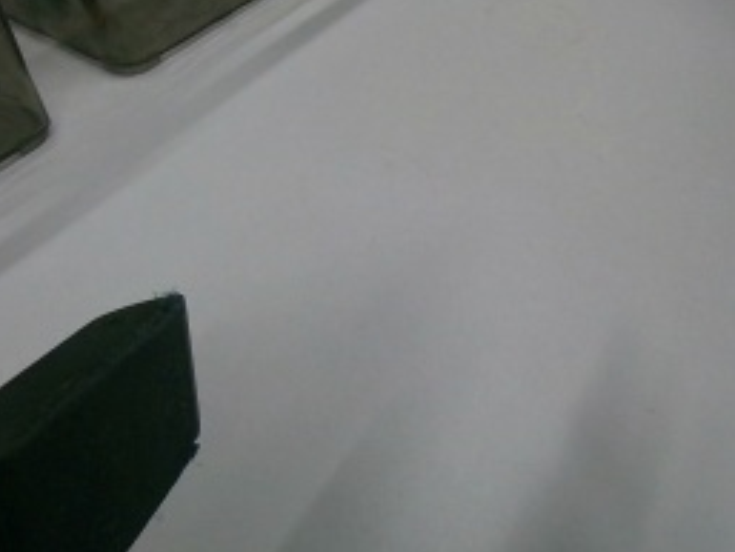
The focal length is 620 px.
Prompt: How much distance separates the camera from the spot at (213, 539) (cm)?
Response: The depth is 12.5 cm.

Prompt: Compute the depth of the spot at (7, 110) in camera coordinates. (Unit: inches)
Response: It's 7.0 in away.

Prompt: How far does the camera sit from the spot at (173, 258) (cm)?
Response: I'd say 16.7 cm.

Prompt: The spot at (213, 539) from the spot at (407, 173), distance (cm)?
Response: Best guess: 11.4 cm.

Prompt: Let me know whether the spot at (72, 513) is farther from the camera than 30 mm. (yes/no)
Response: Yes.

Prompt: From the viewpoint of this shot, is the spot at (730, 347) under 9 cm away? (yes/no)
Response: No.

